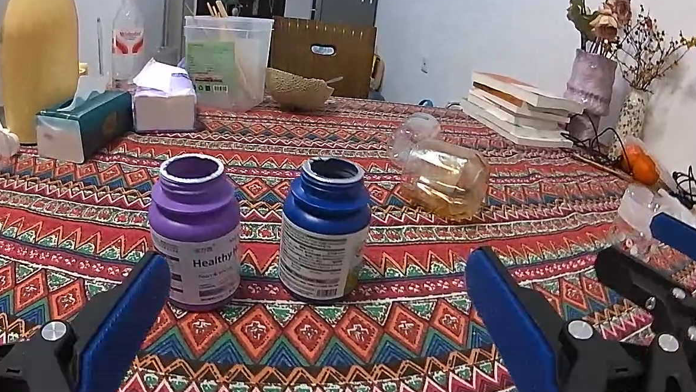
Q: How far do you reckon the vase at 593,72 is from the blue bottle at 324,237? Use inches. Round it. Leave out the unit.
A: 34
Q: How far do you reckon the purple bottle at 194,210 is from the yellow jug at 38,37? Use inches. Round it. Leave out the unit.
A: 17
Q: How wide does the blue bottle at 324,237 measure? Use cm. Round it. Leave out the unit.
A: 6
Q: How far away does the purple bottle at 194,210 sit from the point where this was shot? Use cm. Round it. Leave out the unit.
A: 21
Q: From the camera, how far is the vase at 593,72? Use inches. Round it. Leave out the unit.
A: 28
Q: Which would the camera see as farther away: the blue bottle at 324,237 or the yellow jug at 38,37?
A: yellow jug
